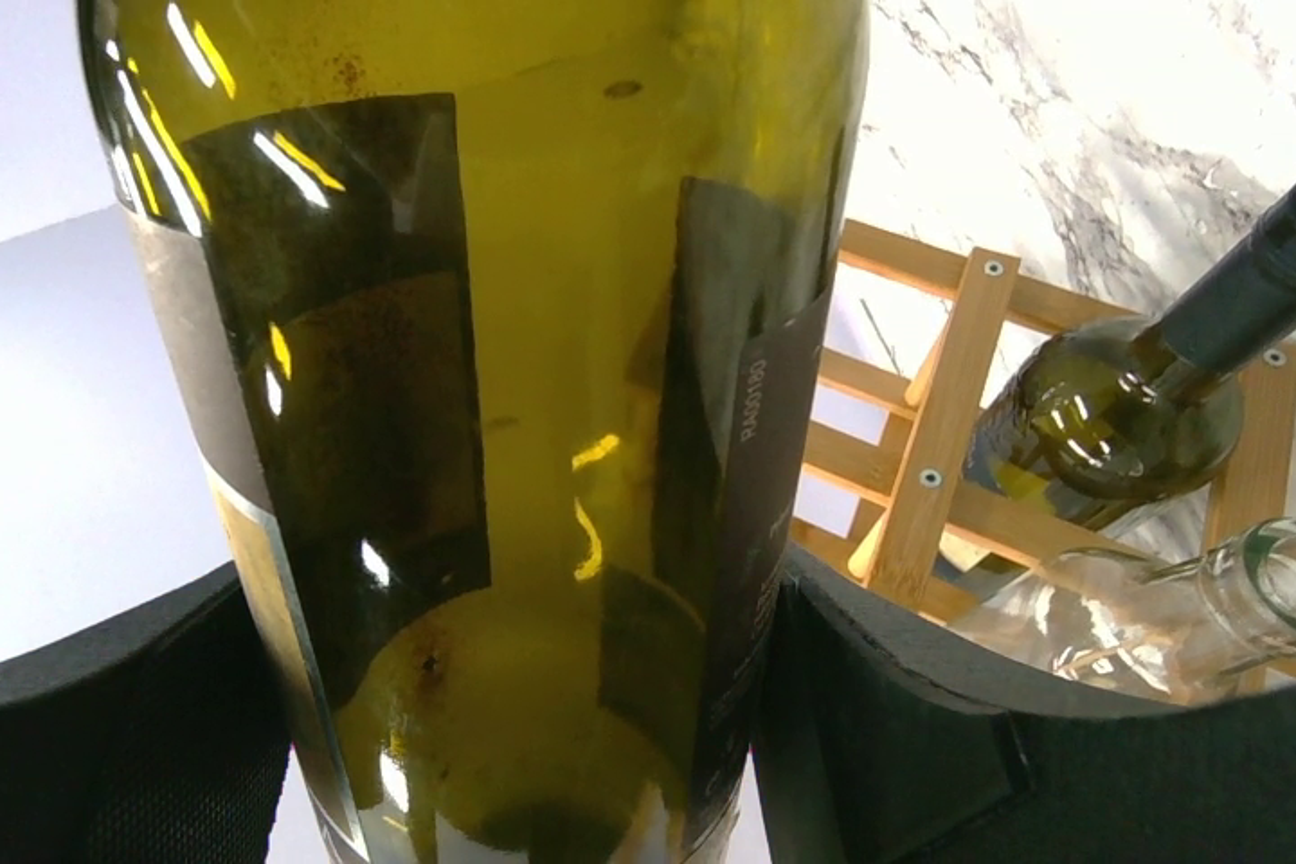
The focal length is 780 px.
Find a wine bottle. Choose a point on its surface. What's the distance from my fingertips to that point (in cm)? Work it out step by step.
Where the fingertips would meet: at (527, 540), depth ~ 14.9 cm
Wine bottle: at (1106, 431), depth ~ 27.4 cm
Forward = object depth - fingertip depth = 27.4 - 14.9 = 12.5 cm
Right of the fingertips ~ 19.9 cm
Down from the fingertips ~ -2.2 cm
Total distance = sqrt(forward**2 + right**2 + down**2) = sqrt(12.5**2 + 19.9**2 + (-2.2)**2) = 23.6 cm
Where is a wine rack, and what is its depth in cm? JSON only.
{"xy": [899, 472], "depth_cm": 29.3}
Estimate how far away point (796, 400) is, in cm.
7.8
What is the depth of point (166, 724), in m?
0.087
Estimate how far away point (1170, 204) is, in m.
0.332
